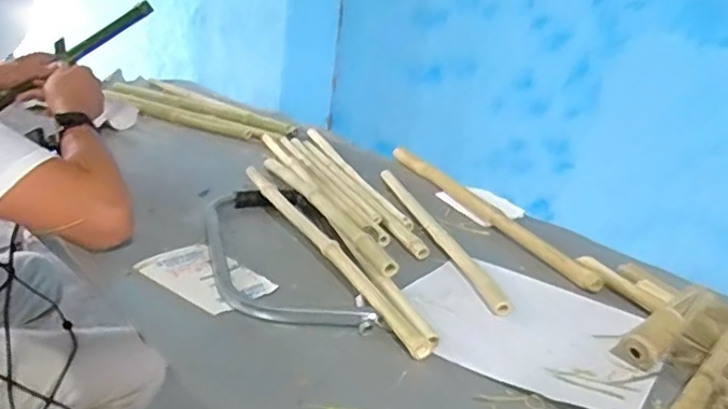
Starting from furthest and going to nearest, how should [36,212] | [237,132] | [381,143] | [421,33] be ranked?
[381,143] > [421,33] > [237,132] > [36,212]

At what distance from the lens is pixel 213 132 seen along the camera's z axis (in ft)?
4.17

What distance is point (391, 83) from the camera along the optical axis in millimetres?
1980

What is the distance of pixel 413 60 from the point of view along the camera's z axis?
193.9 cm

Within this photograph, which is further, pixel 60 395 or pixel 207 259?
pixel 60 395

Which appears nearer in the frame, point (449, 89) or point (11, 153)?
point (11, 153)

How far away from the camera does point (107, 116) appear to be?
1242 mm

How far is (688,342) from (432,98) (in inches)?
51.39

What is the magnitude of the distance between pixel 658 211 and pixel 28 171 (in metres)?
1.24

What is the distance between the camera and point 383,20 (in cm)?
191.2

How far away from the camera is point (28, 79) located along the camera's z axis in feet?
3.40

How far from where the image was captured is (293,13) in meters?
1.96

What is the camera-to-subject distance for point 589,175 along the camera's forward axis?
1.49 meters

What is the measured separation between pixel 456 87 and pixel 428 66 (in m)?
0.14

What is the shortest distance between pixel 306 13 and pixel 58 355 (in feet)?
4.15

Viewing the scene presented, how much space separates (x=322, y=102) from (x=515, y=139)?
69.7 cm

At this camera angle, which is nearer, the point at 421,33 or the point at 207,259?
the point at 207,259

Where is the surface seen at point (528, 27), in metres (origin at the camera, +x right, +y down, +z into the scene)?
(0.394, -0.426, 1.522)

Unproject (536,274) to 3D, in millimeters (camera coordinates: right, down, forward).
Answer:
(230, 94, 841)

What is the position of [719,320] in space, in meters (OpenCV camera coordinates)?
(0.389, 0.127, 0.693)

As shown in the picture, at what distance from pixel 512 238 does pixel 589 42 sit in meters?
0.71

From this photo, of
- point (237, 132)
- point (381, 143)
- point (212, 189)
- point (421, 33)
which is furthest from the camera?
point (381, 143)

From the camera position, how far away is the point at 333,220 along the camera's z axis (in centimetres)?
85.1
